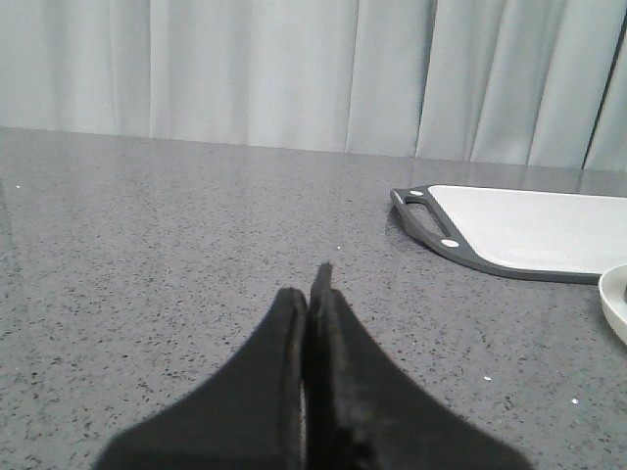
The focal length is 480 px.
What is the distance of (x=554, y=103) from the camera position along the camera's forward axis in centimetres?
77.3

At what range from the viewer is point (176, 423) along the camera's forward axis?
62 millimetres

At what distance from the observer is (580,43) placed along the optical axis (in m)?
0.74

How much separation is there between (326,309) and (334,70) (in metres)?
0.69

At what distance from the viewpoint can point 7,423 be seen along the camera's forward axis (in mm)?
212

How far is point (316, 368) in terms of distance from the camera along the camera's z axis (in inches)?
3.96

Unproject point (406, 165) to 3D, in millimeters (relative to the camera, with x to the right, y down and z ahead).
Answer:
(140, -72, 733)

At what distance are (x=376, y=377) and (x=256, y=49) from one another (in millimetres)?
720

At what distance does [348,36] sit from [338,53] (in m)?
0.03

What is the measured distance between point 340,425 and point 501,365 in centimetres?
24.0

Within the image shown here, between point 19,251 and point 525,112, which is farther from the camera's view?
point 525,112

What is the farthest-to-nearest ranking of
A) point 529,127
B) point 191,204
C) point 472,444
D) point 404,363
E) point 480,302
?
point 529,127 → point 191,204 → point 480,302 → point 404,363 → point 472,444

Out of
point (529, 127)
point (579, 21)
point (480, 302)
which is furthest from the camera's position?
point (529, 127)

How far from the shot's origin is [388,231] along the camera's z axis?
46.6cm

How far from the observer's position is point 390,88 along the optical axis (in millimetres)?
763

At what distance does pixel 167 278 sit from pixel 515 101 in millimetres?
650

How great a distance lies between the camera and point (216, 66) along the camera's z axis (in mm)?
743

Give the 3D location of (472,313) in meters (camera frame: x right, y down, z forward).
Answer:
(0.108, 0.069, 0.330)

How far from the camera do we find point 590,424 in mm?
239

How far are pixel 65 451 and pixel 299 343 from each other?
157mm

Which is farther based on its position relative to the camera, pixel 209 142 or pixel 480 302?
pixel 209 142

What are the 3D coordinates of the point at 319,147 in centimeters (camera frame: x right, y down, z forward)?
(0.9, -10.9, 79.2)
